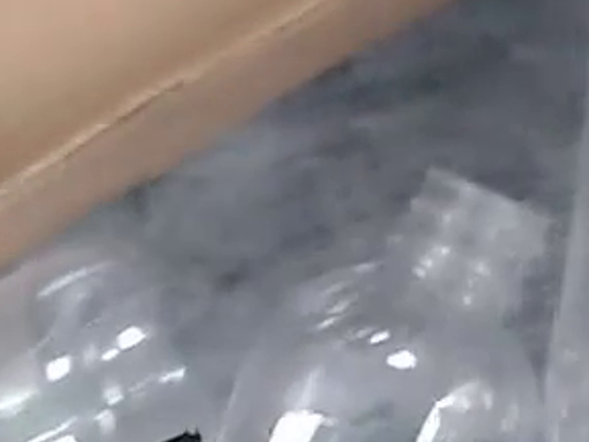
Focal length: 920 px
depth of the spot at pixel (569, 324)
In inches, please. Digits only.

5.8

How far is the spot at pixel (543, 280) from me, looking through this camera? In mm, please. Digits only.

147

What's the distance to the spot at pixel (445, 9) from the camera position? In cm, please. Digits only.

14.4

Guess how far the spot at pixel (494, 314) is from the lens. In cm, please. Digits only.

14.9

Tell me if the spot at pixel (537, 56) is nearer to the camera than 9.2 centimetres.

Nope

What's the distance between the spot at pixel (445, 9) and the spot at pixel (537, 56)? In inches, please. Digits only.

0.6

